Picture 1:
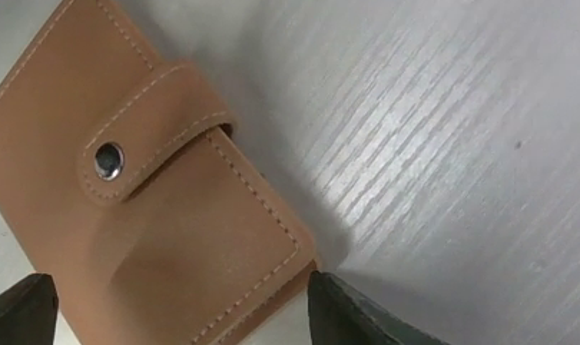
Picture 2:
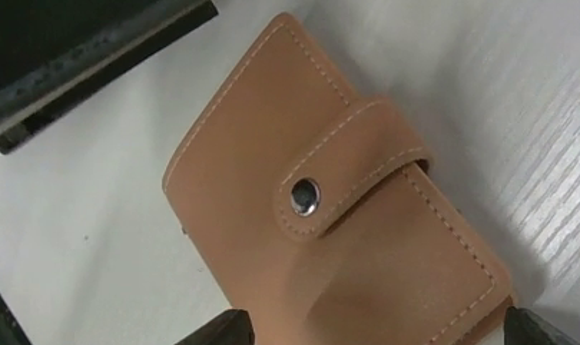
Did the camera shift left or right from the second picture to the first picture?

Right.

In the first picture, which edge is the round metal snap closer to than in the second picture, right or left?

Left.

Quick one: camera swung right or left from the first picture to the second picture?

Left.

